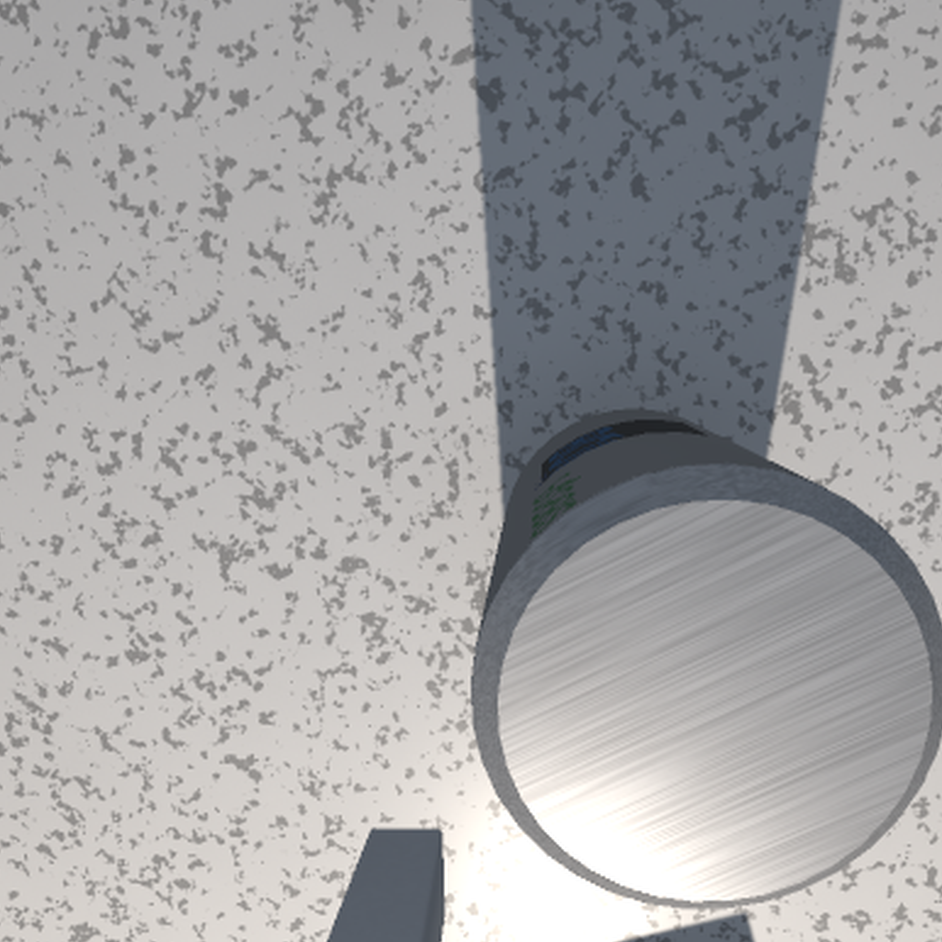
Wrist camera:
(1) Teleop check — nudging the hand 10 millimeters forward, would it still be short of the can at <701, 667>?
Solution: yes
